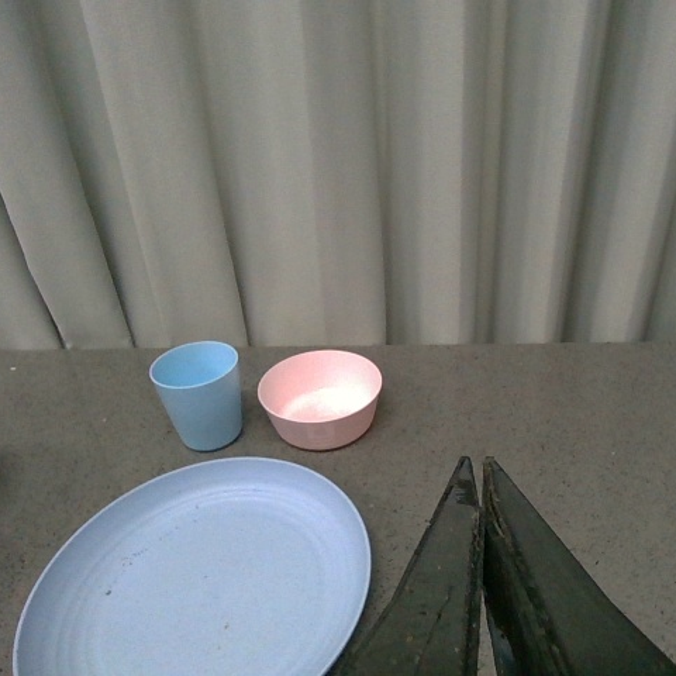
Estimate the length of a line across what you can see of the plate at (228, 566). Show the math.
True span ≈ 21.6 cm
Edges: (47, 566), (369, 566)
Span in the image = 369 − 47 = 322 px
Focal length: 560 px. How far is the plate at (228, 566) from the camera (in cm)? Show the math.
Depth = focal length × true span ÷ span in the image = 560 × 21.6 ÷ 322 = 37.6 cm
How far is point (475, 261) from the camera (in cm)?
65.8
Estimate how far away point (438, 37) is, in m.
0.523
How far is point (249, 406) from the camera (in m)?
0.584
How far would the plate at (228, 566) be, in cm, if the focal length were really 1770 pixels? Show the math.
Depth = focal length × true span ÷ span in the image = 1770 × 21.6 ÷ 322 = 118.7 cm
